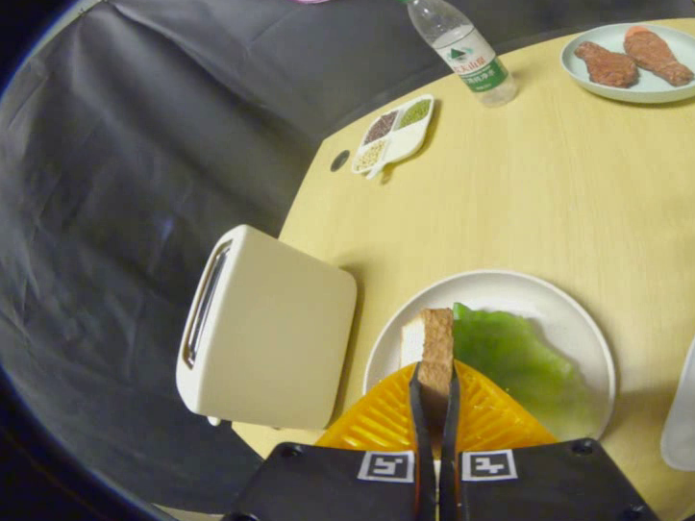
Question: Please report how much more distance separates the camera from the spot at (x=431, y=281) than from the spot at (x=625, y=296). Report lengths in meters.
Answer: About 0.145 m further away.

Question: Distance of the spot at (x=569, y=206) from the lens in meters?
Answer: Roughly 0.209 m from the viewpoint.

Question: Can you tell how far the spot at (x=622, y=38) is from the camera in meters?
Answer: Roughly 0.184 m.

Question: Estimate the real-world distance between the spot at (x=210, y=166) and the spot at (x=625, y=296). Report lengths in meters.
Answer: Somewhere around 0.880 m.

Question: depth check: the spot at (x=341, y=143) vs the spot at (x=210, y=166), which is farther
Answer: The more distant is the spot at (x=210, y=166).

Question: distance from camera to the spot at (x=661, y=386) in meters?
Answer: It's about 0.107 m away.

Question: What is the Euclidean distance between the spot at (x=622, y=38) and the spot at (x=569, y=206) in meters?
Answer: Straight line: 0.329 m.

